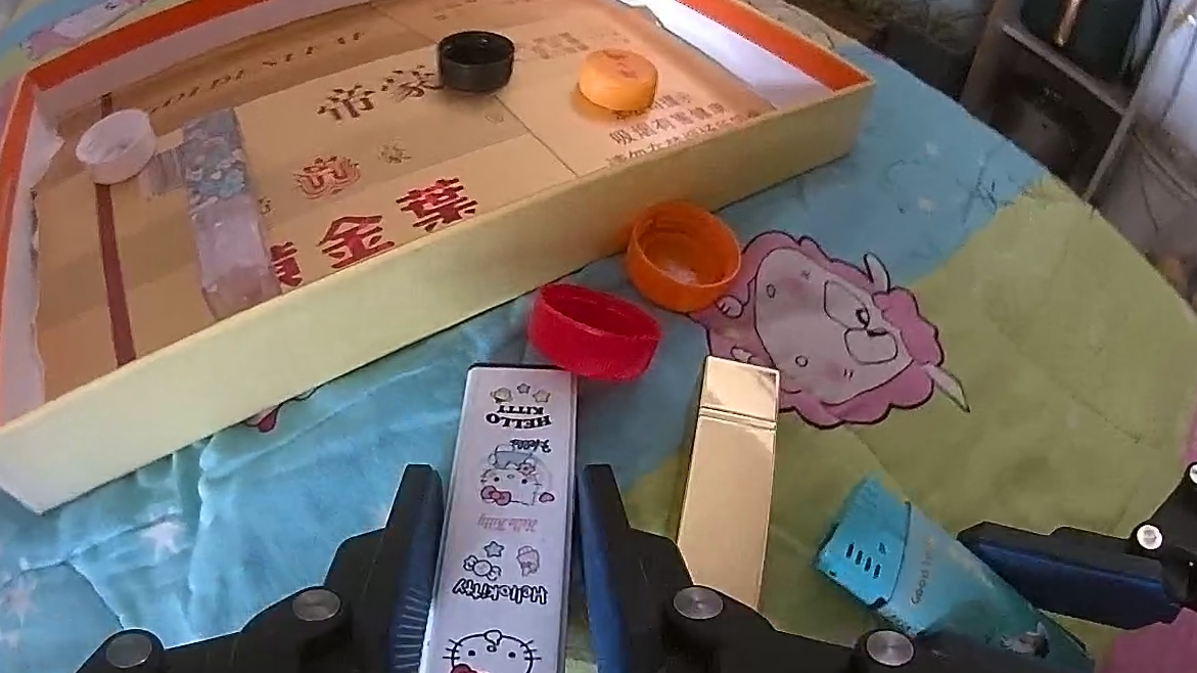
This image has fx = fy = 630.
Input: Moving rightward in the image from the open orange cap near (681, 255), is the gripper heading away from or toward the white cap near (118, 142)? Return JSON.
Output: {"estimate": "away from"}
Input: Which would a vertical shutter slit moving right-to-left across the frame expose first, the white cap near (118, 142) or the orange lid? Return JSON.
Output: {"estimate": "the orange lid"}
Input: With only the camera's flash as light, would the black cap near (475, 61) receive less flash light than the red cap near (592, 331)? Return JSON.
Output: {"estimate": "yes"}
